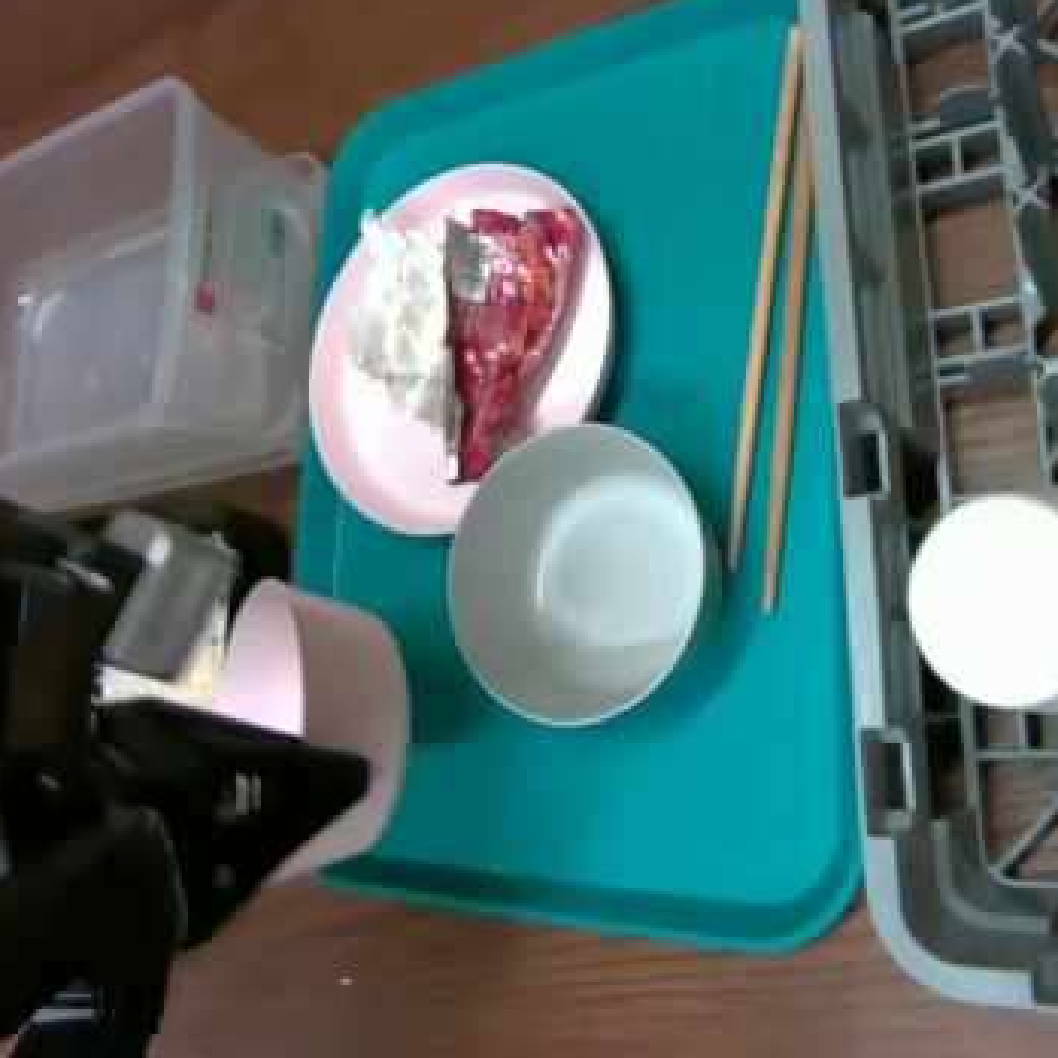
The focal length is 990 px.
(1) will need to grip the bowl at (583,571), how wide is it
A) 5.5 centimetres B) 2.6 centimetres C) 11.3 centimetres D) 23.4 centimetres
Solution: C) 11.3 centimetres
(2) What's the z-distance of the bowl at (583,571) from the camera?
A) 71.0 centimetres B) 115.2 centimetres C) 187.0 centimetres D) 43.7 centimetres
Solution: D) 43.7 centimetres
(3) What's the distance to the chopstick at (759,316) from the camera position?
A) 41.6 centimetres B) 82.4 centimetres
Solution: A) 41.6 centimetres
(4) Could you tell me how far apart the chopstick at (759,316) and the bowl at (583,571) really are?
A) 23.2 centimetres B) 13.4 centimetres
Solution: B) 13.4 centimetres
